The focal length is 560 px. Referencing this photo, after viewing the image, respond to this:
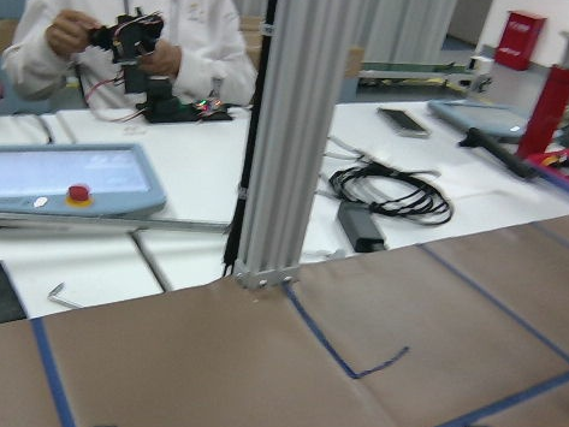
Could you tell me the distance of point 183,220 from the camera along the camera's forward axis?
747mm

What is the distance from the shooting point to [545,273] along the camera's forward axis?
2.433 feet

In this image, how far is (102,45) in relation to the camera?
112.3 centimetres

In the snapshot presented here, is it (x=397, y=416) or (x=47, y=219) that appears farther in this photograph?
(x=47, y=219)

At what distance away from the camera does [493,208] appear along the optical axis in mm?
1076

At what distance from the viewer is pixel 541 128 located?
129.6 centimetres

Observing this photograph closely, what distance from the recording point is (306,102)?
0.485 meters

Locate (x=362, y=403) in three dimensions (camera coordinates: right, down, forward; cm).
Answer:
(6.8, 16.6, 48.4)

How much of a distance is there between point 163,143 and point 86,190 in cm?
32.9

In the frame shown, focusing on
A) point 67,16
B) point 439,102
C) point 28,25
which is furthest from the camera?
point 439,102

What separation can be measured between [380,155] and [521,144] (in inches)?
14.60

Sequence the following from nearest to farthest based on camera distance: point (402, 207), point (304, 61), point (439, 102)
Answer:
point (304, 61) < point (402, 207) < point (439, 102)

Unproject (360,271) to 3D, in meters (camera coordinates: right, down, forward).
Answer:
(0.089, 0.068, 0.660)

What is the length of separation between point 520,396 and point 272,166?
31.9 cm

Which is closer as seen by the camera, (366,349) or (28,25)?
(366,349)

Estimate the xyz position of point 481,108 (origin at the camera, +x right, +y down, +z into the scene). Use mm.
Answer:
(529, -281, 1547)

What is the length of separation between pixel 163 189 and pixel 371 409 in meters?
0.473

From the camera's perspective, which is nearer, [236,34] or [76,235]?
[76,235]

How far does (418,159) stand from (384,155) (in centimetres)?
7.6

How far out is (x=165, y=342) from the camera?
0.497 metres

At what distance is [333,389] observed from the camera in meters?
0.491

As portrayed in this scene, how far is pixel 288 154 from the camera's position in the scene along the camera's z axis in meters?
0.503

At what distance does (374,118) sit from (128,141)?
2.143 feet
